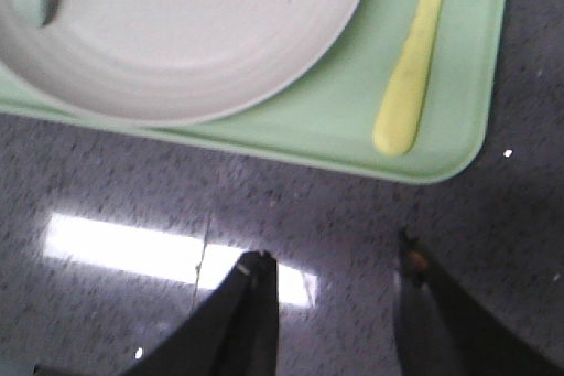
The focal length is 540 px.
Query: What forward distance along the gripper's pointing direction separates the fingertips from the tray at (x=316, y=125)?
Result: About 18.1 cm.
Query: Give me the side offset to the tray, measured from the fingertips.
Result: Looks like 0.8 cm to the left.
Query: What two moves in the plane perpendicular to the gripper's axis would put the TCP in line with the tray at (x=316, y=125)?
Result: Move 0.8 cm to the left and 2.5 cm down.
